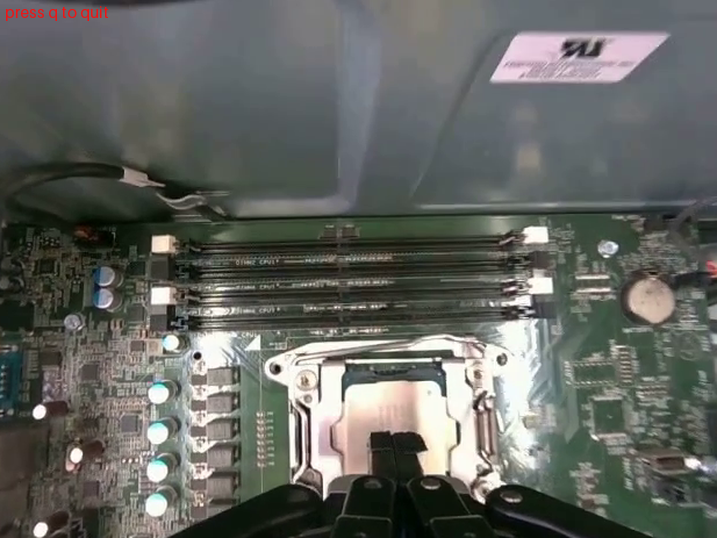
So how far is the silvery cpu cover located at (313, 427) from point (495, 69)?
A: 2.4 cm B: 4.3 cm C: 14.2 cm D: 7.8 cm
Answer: C
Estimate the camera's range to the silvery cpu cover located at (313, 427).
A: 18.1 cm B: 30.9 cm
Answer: A
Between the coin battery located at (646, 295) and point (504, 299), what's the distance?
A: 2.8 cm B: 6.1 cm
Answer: B
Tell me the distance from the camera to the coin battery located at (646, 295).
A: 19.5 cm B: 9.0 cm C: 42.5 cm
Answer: A
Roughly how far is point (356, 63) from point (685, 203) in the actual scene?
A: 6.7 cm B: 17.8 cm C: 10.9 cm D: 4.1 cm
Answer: B
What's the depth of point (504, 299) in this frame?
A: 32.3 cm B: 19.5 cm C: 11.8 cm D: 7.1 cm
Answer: B
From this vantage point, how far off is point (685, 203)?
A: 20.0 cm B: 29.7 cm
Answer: A
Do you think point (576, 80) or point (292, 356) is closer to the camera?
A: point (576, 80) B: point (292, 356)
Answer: A
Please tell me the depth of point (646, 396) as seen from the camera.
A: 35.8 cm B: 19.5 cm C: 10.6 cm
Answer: B
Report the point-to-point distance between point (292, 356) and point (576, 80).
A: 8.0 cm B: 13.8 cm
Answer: B
